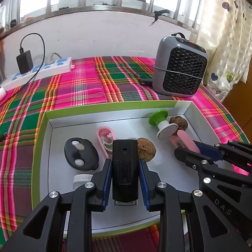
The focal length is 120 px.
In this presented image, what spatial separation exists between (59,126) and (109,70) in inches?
8.77

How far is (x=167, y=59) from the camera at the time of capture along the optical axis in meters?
0.184

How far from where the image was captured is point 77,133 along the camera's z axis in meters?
0.157

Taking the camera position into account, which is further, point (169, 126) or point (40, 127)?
point (169, 126)

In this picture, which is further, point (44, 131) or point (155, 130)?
point (155, 130)

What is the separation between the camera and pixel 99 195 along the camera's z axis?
0.069 meters

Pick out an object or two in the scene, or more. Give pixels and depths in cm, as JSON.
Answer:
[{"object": "white green-rimmed tray", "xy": [40, 135], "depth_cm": 11.6}, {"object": "black plastic block", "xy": [125, 164], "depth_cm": 10.6}]

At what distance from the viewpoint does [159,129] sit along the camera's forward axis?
0.509ft

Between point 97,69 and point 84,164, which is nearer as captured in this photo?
point 84,164

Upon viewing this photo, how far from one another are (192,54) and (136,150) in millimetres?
205

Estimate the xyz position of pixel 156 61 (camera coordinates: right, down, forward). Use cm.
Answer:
(6.0, -12.6, 20.3)

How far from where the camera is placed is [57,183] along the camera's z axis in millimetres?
109

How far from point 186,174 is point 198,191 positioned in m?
0.081

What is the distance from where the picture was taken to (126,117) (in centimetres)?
18.2

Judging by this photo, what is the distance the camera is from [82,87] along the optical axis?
235mm

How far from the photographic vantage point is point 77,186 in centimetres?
9.3

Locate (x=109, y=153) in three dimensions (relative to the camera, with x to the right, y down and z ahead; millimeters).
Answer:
(-19, 32, 134)

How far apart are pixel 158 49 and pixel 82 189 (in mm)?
241
